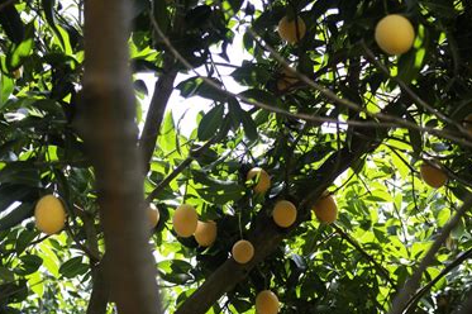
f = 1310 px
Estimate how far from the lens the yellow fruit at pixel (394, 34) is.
about 1.86 metres
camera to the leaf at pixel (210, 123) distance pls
about 2.15 metres
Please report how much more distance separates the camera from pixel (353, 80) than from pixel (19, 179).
about 0.30 metres
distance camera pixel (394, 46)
about 1.87 metres
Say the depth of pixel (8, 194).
about 1.99 metres
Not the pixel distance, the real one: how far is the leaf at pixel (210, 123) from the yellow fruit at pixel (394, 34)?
about 0.40 metres
